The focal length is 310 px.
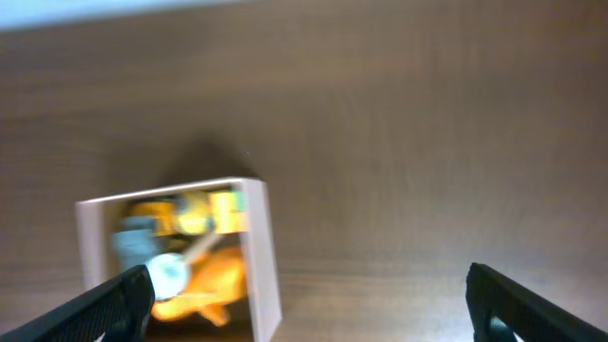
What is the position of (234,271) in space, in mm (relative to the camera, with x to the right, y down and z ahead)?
(-79, 119, 362)

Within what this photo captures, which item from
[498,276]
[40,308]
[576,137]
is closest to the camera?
[498,276]

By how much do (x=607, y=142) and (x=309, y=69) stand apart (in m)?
0.364

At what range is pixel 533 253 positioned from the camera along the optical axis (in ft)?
1.188

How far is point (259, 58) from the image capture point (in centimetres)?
42.4

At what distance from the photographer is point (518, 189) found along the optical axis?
367 millimetres

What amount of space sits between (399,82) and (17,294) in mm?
640

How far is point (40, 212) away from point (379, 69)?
543 mm

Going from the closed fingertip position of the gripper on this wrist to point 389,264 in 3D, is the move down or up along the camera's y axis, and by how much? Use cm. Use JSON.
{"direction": "down", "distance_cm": 8.4}

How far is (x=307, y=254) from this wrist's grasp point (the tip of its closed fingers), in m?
0.317

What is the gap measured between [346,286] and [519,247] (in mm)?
212

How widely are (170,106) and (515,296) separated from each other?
456mm

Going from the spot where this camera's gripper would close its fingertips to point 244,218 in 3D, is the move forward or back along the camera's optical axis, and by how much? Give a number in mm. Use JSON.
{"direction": "forward", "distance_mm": 231}

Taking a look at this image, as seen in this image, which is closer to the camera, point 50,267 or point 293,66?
point 293,66

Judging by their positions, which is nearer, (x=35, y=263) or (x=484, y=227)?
(x=484, y=227)

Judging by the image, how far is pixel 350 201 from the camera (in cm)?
39.7

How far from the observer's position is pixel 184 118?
43.7 cm

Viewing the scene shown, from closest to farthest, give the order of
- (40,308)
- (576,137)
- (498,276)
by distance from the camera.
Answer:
1. (498,276)
2. (576,137)
3. (40,308)

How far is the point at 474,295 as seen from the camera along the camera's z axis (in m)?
0.090

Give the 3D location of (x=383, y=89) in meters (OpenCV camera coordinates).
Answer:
(0.106, -0.103, 0.396)

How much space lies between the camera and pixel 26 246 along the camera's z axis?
18.47 inches

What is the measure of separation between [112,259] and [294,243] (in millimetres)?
223

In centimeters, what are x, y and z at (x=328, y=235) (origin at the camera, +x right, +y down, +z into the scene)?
(3.5, 8.5, 40.0)

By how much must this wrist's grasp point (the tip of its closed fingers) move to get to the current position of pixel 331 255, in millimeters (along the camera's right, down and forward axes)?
(39, 75, 303)

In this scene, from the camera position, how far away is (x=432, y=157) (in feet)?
1.259

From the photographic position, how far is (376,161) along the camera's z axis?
0.394 metres
